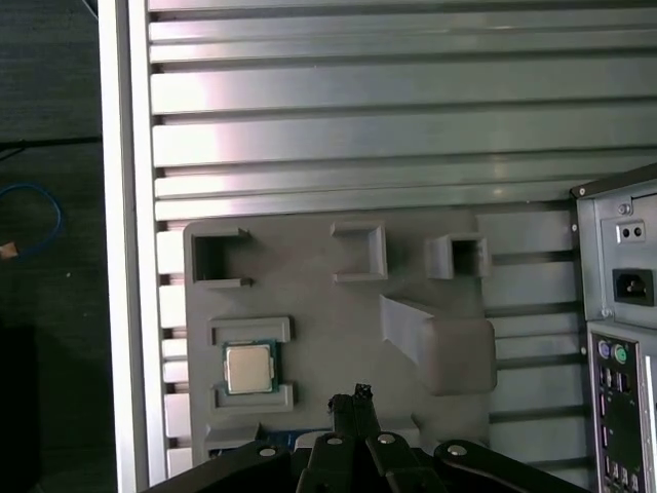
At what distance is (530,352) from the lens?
311mm

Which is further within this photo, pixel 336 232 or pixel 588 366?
pixel 588 366

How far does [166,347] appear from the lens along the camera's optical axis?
0.301 meters

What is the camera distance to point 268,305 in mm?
297

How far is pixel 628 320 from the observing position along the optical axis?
27.9 cm

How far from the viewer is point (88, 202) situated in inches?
45.67

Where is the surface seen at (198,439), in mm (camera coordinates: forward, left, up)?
(292, 93, -135)

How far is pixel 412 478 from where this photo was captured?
92 mm

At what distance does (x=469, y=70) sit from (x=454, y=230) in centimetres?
12.7

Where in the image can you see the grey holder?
(339, 317)

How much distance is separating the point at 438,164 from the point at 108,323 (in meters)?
1.120

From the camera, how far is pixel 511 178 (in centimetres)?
31.4

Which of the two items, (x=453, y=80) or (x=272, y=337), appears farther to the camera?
(x=453, y=80)

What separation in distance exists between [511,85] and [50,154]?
1.281 m

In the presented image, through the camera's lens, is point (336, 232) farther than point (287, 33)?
No

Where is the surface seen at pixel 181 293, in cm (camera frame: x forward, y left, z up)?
(30.1, 10.8, -3.0)

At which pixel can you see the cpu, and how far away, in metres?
(248, 367), 0.281 metres

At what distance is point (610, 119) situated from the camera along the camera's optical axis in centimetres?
31.9

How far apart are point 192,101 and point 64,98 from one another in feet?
3.731
